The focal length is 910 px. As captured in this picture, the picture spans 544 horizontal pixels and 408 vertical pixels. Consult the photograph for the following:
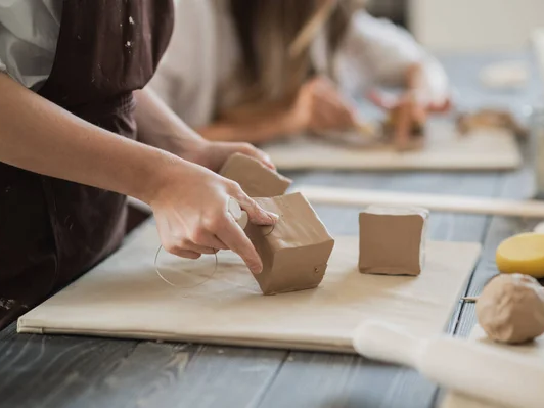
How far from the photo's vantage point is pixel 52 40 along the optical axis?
1.15 metres

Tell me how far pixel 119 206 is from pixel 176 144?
127 mm

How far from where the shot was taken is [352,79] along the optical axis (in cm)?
257

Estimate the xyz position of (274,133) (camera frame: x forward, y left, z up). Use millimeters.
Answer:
(2082, -6, 161)

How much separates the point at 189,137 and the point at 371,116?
1.00 m

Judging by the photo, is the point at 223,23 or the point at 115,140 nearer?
the point at 115,140

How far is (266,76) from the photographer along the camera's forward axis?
7.00 ft

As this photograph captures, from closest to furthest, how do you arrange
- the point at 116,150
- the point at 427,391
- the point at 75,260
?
1. the point at 427,391
2. the point at 116,150
3. the point at 75,260

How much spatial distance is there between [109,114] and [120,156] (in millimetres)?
242

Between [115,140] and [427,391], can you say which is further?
[115,140]

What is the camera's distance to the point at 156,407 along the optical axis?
84cm

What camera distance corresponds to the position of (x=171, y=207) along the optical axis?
3.36 feet

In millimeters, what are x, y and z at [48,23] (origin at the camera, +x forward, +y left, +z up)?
(1140, 279, 226)

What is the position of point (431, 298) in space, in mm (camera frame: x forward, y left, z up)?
(1072, -188, -111)

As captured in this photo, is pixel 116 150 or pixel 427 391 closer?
pixel 427 391

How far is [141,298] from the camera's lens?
1102 mm

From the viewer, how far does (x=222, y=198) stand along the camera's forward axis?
101 centimetres

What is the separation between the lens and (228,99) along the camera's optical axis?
2154mm

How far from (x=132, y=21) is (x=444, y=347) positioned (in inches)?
24.7

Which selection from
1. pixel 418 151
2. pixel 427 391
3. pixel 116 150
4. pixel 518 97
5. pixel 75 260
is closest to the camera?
pixel 427 391

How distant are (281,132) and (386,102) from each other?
25 cm

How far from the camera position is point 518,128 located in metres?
2.08

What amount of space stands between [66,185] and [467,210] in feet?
2.22
